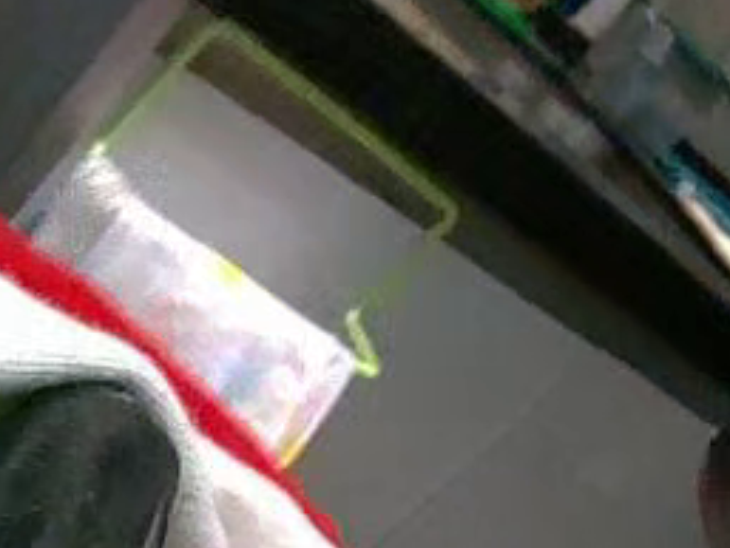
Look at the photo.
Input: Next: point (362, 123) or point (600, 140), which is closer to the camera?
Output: point (362, 123)
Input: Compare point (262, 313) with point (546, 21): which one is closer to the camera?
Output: point (262, 313)
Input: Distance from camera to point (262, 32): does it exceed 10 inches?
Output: yes
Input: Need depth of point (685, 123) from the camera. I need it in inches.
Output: 48.6
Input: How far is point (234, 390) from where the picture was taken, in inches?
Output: 20.4
